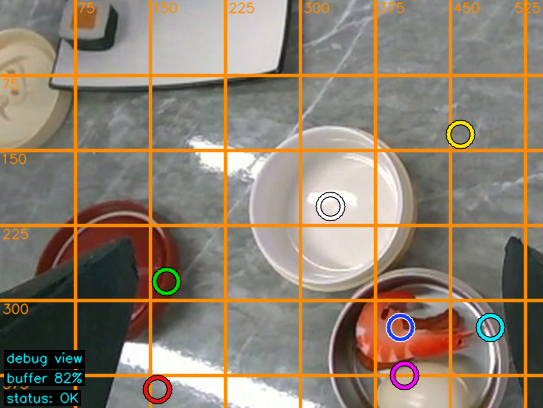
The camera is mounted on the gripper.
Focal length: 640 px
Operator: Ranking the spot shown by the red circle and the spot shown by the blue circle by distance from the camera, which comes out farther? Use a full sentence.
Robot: From the camera's viewpoint, the farther of the spot shown by the red circle and the spot shown by the blue circle is the spot shown by the red circle.
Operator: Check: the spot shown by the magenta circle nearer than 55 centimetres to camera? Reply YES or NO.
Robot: YES
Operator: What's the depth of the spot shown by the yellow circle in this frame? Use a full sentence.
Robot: As far as I can tell, the spot shown by the yellow circle is 46.8 centimetres from the camera.
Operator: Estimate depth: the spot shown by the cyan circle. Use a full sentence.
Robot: The range from the camera to the spot shown by the cyan circle is 42.3 centimetres.
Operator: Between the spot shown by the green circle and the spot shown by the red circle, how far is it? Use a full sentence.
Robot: As the crow flies, the spot shown by the red circle to the spot shown by the green circle is 8.9 centimetres.
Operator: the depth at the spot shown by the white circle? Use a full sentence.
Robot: The estimated depth of the spot shown by the white circle from the camera is 48.1 centimetres.
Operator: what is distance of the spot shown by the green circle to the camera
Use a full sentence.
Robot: The depth of the spot shown by the green circle is 50.5 centimetres.
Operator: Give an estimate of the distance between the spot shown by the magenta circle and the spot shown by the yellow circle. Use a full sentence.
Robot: The spot shown by the magenta circle and the spot shown by the yellow circle sit about 18.0 centimetres from each other.
